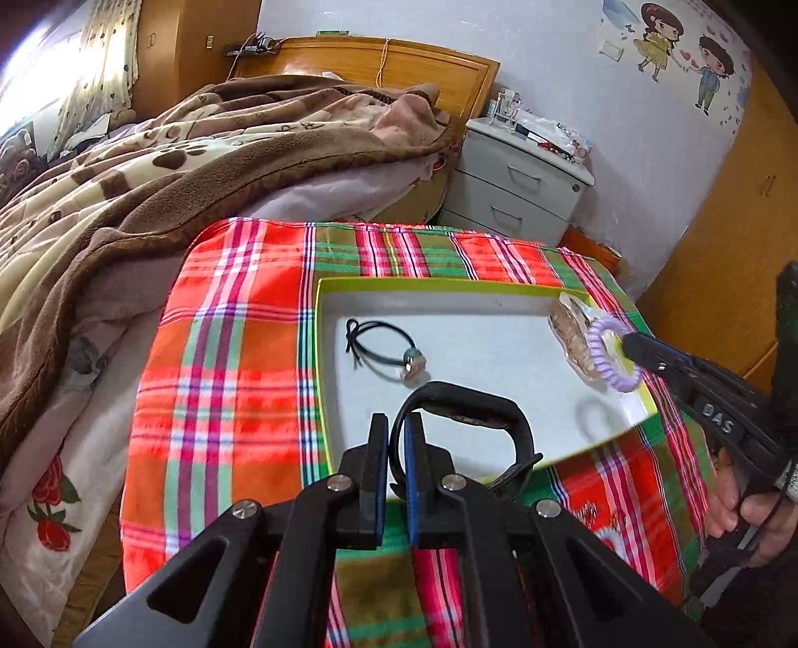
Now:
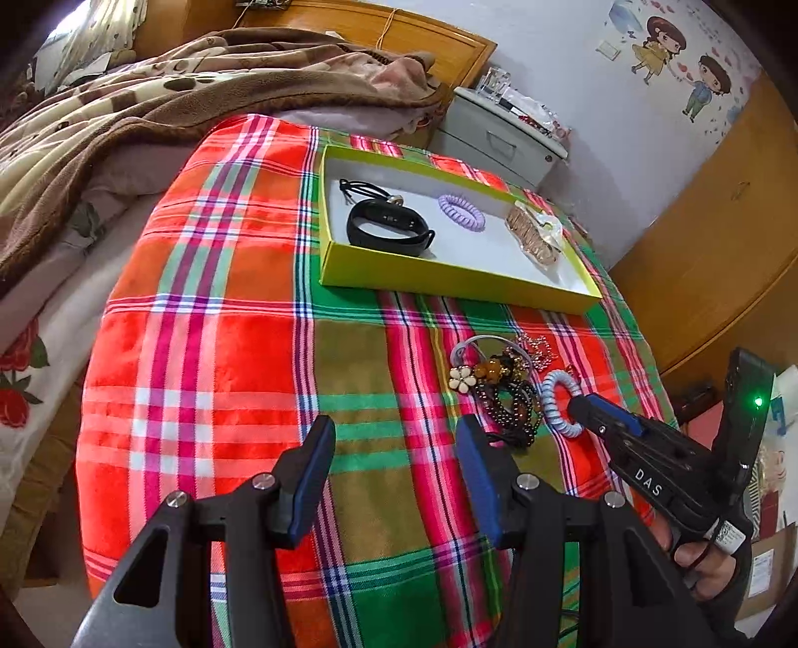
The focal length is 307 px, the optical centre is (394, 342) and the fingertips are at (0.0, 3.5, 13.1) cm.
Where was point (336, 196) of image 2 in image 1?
[343, 356]
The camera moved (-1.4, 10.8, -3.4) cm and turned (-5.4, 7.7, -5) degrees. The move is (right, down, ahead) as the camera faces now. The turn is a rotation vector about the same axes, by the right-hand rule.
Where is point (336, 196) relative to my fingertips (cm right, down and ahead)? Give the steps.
Match in image 1: (343, 356)
Lens distortion: too large to triangulate
Estimated depth ≈ 23.9 cm
Right of the camera ≈ -5.0 cm
Down from the camera ≈ -12.6 cm
Offset = (right, down, depth) - fingertips = (-5.0, -12.6, 23.9) - (0.0, 3.5, 13.1) = (-5.0, -16.1, 10.8) cm
Between the fingers? no
